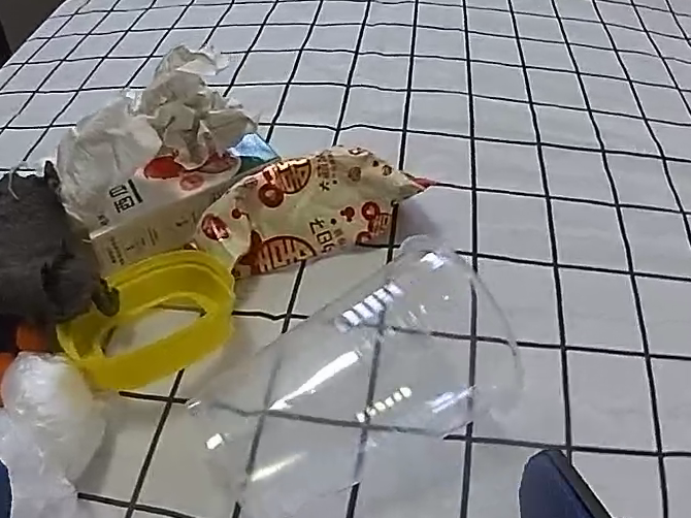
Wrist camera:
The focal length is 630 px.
Input: If the robot picked up the printed snack wrapper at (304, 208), which horizontal direction would it need to carry it to reach the dark grey cloth at (6, 259)?
Output: Left
Input: Is the width of the printed snack wrapper too great for fingers that open to 2.5 inches? Reply YES or NO.
Output: NO
